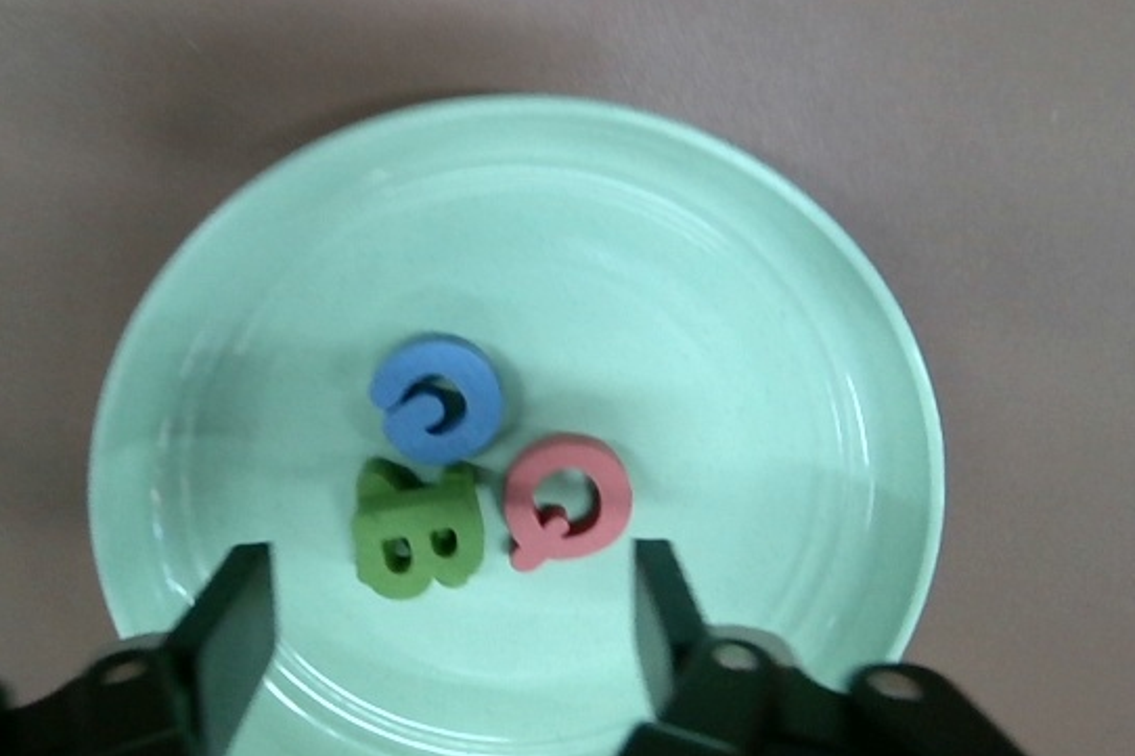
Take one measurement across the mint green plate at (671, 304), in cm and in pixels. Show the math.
Real span ≈ 19.1 cm
Edge pixels: (95, 435), (939, 435)
Span in pixels = 939 - 95 = 844 px
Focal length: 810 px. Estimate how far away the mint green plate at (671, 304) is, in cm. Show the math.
Distance = focal length × real span / span in pixels = 810 × 19.1 / 844 = 18.3 cm
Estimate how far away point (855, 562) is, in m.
0.200
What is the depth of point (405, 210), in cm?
18.5
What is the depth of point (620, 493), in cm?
20.2
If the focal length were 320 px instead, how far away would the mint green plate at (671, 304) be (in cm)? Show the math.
Distance = focal length × real span / span in pixels = 320 × 19.1 / 844 = 7.2 cm
